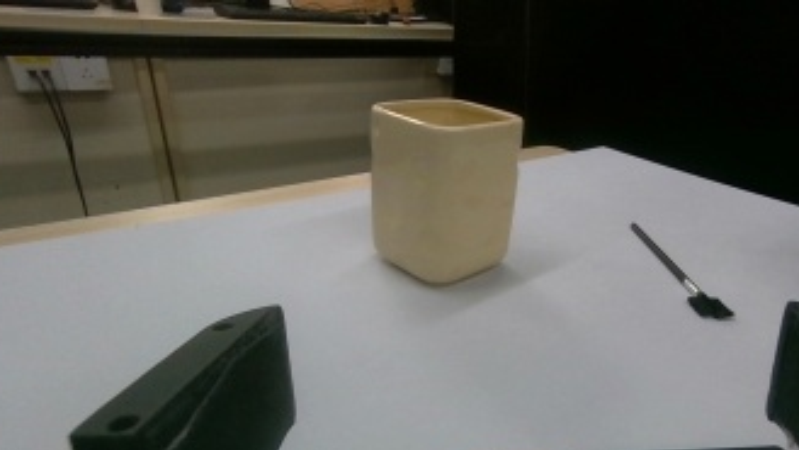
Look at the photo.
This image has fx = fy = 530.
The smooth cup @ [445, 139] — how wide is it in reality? Approximately 9.7 centimetres.
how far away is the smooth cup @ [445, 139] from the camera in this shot Approximately 31.1 centimetres.
